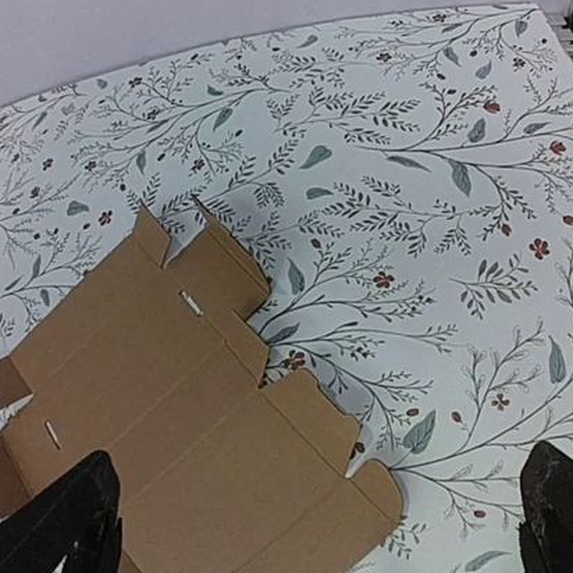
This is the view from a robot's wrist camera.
- which way to nudge the arm for the shared plain brown cardboard box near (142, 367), left or right
= left
- Suppose you drive the end effector forward by 50 cm. Would you still come up short of the shared plain brown cardboard box? Reply YES or NO.
= NO.
